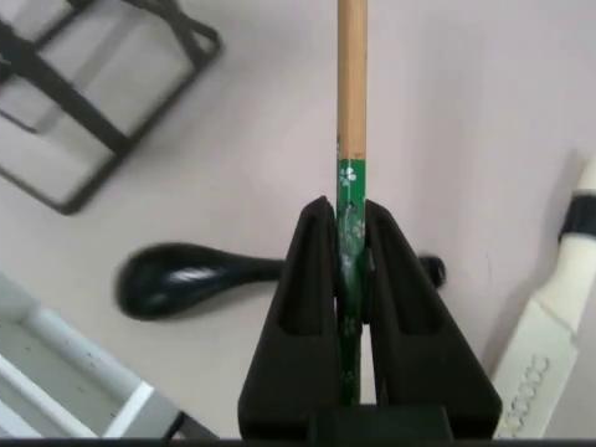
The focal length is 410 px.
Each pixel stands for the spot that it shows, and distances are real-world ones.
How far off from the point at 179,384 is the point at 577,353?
0.191m

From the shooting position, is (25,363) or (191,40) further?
(25,363)

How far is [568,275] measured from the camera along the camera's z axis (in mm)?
192

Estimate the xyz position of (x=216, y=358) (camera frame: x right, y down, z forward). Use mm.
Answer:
(-40, 66, 199)

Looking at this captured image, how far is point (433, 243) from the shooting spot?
215 millimetres

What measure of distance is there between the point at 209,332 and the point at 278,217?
7.1cm

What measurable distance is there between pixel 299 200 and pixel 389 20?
160mm

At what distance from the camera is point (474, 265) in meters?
0.209

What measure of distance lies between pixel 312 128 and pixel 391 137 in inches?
1.95

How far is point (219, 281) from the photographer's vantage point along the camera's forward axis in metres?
0.188

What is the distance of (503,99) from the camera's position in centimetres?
25.2

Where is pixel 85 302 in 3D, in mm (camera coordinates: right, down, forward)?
(-112, 42, 217)

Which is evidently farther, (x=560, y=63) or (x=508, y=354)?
(x=560, y=63)

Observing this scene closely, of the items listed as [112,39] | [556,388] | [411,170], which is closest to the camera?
[556,388]

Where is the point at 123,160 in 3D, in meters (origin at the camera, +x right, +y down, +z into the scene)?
(-0.107, -0.038, 0.251)

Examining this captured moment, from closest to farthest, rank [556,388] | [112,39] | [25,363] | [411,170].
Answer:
[556,388]
[411,170]
[112,39]
[25,363]

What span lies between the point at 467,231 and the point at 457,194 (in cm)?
2.3

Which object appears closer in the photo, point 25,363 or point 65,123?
point 65,123

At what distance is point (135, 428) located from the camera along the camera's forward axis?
466mm

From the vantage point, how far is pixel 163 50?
0.287 metres

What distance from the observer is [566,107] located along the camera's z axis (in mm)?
247

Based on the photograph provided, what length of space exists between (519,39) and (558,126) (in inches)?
3.01

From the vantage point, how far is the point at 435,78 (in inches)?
10.37
